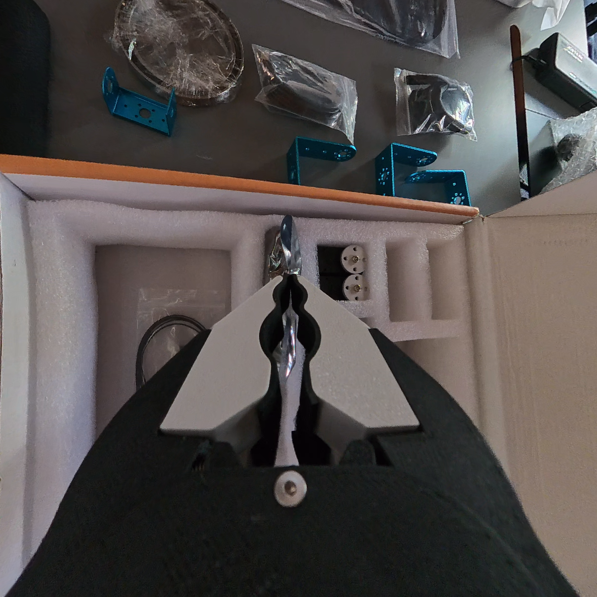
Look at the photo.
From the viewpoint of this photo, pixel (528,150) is 37.0 centimeters away.
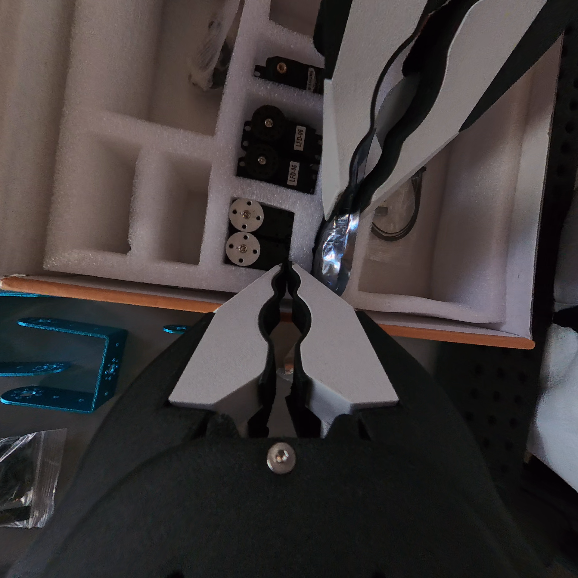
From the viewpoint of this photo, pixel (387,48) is 9.0 centimeters away.
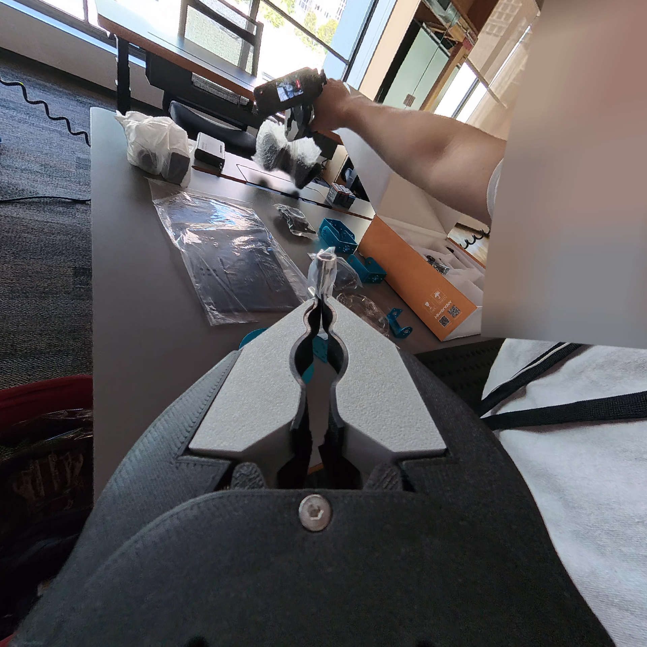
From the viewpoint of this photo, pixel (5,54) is 202.0 centimeters away.
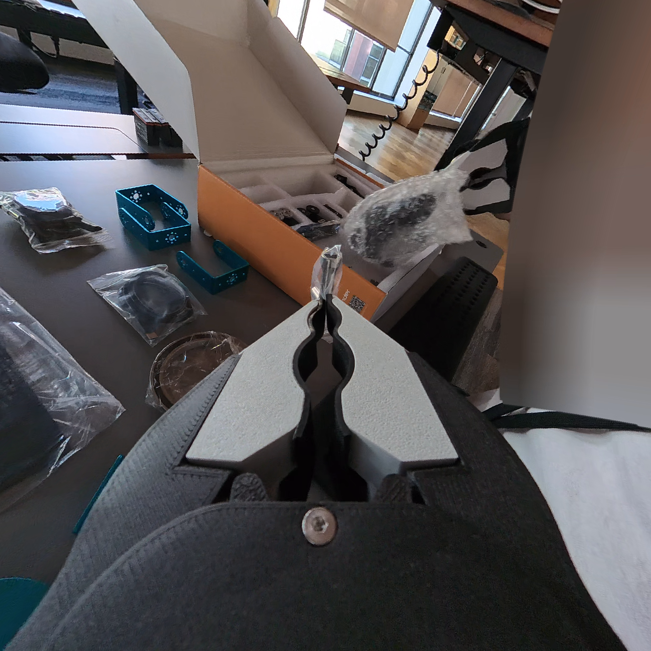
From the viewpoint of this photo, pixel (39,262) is 28.7 centimeters away.
